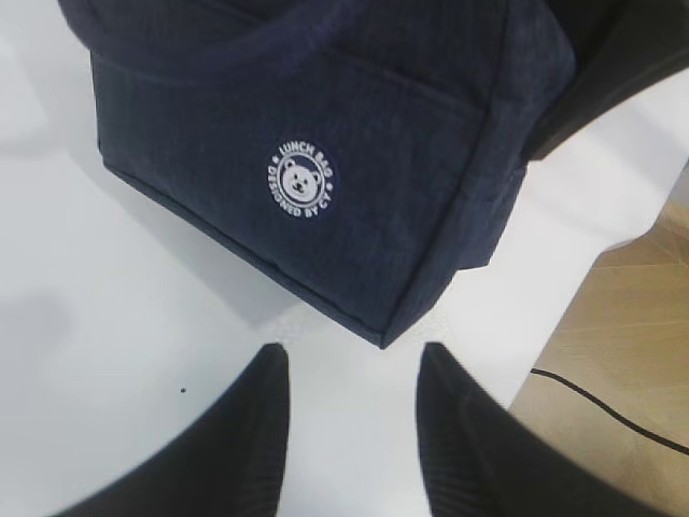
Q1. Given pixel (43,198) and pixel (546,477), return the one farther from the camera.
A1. pixel (43,198)

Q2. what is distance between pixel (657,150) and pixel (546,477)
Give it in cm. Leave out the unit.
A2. 45.8

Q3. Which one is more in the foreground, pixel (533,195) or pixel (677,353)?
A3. pixel (533,195)

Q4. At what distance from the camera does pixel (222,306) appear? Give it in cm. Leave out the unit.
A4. 32.3

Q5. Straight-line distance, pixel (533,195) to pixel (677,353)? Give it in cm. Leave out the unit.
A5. 105.8

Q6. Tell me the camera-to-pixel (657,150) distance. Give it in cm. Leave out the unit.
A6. 44.8

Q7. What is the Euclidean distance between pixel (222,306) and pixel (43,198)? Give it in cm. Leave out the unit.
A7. 13.1

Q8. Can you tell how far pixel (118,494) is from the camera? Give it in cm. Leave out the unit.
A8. 6.5

